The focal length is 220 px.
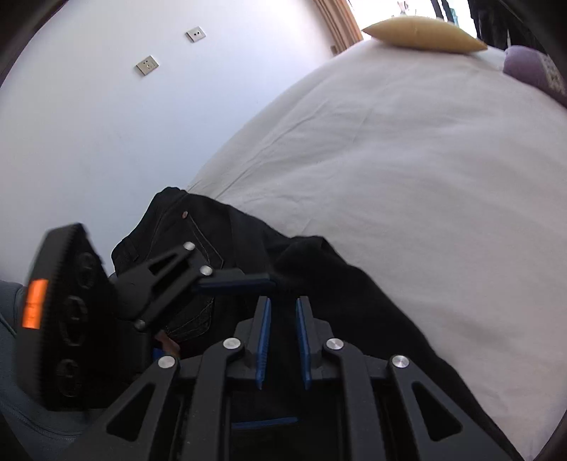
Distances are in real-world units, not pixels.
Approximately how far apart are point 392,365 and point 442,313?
0.109 metres

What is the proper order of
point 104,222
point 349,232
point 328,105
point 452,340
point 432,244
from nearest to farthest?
point 452,340, point 432,244, point 349,232, point 328,105, point 104,222

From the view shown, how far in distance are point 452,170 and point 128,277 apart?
322mm

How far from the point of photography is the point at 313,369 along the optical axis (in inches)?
2.74

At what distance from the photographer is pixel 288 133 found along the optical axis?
13.60 inches

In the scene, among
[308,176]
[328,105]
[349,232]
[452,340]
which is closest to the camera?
[452,340]

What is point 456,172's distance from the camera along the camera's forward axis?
176 mm

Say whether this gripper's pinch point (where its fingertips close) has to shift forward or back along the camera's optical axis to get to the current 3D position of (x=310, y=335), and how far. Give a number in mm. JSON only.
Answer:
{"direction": "back", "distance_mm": 44}

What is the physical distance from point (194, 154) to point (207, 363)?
1174 millimetres

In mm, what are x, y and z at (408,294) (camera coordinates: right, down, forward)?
(102, 40, 154)

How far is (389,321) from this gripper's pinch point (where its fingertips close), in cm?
7.8

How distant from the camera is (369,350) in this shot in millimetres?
132

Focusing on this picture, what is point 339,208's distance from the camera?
224mm

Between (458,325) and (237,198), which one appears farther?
(237,198)

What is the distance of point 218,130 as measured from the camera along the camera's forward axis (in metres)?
1.062

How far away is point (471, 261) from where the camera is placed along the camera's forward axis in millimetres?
135

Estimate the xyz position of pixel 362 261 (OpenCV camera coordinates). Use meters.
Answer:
(0.071, 0.015, 0.187)

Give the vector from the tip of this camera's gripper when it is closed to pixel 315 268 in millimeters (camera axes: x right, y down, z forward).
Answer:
(24, -18, 38)

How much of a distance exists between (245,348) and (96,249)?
1121mm

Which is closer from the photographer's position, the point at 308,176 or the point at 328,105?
the point at 308,176

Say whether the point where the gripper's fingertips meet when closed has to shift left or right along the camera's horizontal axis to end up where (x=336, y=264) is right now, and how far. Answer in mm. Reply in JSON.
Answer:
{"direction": "right", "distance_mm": 41}

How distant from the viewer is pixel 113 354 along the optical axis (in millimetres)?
85

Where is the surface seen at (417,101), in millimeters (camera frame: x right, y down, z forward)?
(228, -243, 260)

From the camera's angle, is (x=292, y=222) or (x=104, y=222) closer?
(x=292, y=222)

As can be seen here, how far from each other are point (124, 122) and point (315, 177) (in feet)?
3.258

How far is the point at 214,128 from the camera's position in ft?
3.430

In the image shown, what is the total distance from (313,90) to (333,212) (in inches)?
14.58
